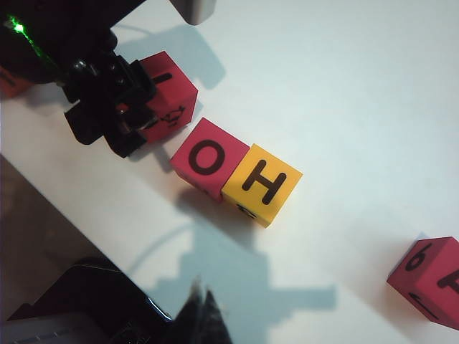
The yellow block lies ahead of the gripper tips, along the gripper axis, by 164 mm.
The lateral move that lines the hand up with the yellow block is 29 mm to the right.
